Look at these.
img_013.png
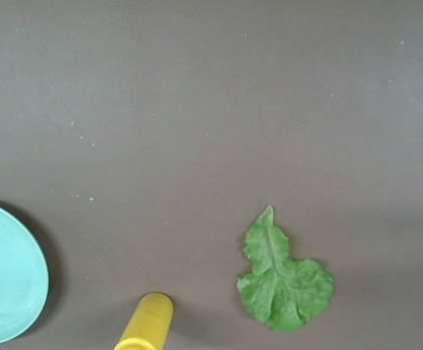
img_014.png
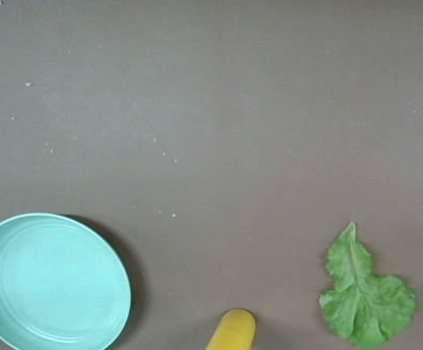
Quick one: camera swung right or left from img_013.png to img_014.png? Left.
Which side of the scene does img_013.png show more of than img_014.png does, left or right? Right.
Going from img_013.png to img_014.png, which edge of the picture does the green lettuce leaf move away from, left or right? Left.
